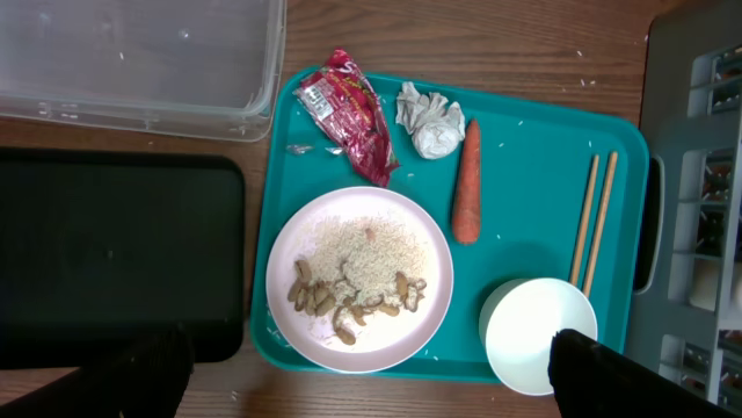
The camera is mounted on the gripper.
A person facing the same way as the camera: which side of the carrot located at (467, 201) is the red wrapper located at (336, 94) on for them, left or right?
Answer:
left
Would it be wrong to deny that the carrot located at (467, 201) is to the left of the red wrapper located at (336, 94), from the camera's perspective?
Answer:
no
